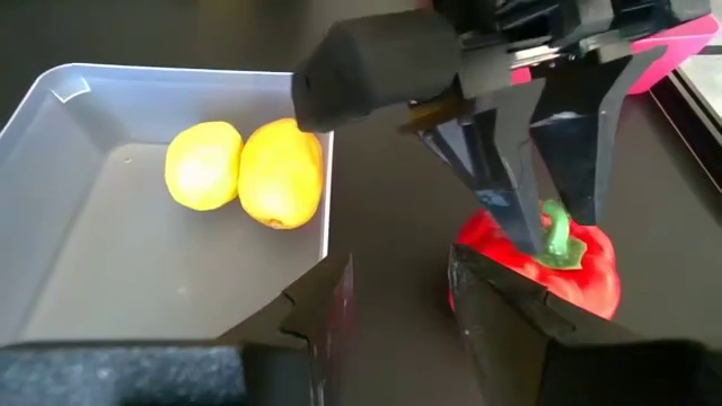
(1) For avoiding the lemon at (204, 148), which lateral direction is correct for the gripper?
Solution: Right
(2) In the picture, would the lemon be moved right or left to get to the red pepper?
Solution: Right
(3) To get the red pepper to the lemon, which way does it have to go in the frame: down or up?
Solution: Up
